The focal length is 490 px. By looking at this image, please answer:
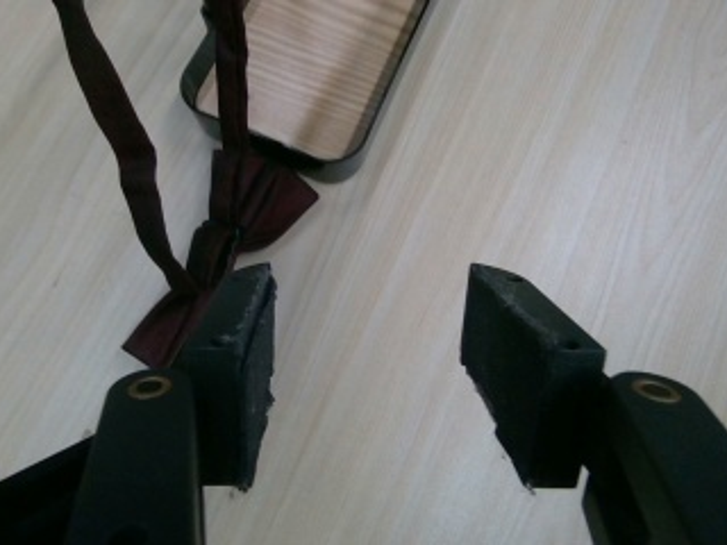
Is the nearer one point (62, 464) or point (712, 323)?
point (62, 464)

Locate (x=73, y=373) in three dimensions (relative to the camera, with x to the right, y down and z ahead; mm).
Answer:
(-146, 51, 237)

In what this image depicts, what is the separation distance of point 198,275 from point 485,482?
0.173 meters

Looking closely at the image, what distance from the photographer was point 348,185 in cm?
26.5

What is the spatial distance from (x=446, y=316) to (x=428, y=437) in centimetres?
6.0

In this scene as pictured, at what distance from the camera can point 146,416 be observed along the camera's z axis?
0.061m

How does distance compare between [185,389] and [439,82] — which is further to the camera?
[439,82]

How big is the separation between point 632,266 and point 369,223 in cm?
13.8

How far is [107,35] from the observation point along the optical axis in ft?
0.903

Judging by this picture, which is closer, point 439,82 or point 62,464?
point 62,464

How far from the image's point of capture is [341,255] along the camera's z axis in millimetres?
257

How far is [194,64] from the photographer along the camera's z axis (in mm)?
246

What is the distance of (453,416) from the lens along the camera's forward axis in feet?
0.802

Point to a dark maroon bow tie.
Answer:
[223,235]

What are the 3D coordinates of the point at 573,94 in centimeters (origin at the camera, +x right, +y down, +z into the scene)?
(11.7, -10.0, 28.3)

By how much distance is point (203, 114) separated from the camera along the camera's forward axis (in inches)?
9.45

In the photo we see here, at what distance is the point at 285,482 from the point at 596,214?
0.210 metres

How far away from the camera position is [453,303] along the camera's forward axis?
0.256 meters
